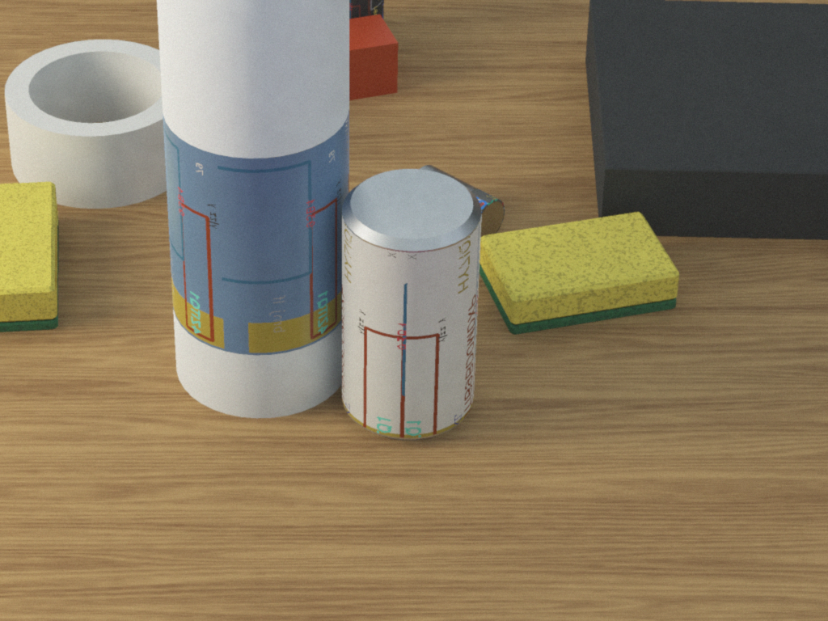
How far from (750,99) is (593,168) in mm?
97

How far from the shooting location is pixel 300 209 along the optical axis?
1125mm

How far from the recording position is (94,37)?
1483mm

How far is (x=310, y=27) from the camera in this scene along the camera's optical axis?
3.511 ft

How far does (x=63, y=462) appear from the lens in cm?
116.6

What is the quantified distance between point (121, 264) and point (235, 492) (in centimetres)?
19.7

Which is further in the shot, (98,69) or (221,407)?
(98,69)

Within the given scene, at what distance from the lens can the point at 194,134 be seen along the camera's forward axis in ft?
3.621

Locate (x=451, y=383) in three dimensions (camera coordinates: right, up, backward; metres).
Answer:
(0.018, -0.036, -1.166)

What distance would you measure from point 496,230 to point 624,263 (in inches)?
3.50

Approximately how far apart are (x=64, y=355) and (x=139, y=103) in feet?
0.711

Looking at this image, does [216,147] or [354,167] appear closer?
[216,147]

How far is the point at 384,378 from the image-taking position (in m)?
1.157

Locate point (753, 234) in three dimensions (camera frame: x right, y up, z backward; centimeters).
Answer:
(18.7, 4.2, -132.3)

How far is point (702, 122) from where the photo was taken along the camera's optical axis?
1.336 meters

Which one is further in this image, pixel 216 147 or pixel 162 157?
pixel 162 157

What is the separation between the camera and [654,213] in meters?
1.316
